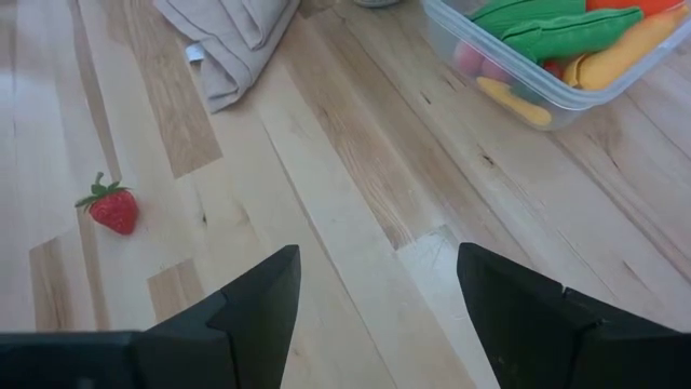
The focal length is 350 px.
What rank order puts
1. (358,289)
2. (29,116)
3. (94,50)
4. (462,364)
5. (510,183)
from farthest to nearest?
(94,50), (29,116), (510,183), (358,289), (462,364)

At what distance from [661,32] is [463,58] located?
0.465 feet

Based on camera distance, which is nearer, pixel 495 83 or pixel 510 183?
pixel 510 183

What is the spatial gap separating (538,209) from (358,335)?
0.525ft

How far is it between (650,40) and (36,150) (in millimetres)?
540

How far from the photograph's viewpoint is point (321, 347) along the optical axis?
0.236 meters

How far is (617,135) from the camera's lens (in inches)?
10.88

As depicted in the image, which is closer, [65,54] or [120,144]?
[120,144]

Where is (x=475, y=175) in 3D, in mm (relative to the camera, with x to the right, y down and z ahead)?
(101, -17, 275)

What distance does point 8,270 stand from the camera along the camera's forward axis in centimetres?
28.4

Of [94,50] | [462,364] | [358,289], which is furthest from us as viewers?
[94,50]

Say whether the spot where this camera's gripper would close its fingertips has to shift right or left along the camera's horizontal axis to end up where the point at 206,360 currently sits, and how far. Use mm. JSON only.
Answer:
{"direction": "left", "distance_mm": 31}

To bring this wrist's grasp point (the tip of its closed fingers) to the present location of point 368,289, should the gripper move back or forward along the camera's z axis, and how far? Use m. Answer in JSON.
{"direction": "forward", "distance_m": 0.139}

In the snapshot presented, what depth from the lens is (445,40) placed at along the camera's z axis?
0.303 m

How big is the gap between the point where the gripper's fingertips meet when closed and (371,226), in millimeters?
159

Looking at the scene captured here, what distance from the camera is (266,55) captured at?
33.8cm

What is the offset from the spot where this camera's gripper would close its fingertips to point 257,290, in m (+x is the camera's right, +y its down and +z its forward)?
(-0.029, 0.001, -0.035)

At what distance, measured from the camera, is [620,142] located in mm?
274

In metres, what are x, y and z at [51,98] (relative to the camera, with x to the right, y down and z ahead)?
(-0.308, -0.102, 0.362)

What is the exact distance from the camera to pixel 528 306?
0.233 feet

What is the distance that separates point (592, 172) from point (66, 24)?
570 millimetres

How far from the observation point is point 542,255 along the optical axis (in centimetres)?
24.5

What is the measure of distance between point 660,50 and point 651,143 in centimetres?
7.6

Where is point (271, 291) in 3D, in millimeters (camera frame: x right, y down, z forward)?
(-16, 21, 76)

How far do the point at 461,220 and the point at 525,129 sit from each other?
0.100 metres

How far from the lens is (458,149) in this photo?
0.287 m
